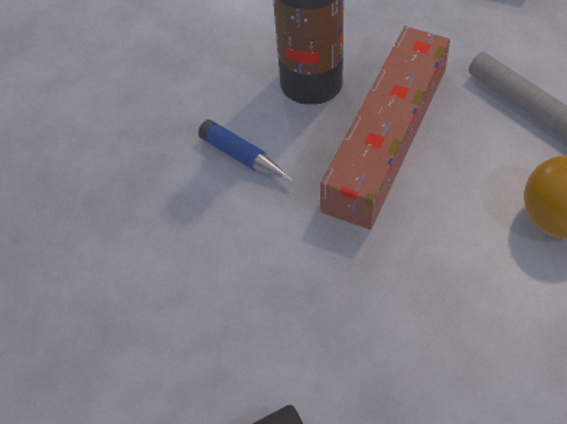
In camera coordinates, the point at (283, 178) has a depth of 662 millimeters.
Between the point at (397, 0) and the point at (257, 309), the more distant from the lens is the point at (397, 0).
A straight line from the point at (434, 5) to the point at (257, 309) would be 388 millimeters long.
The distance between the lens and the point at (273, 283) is 617 millimeters.
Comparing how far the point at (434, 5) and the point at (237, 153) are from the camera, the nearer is the point at (237, 153).
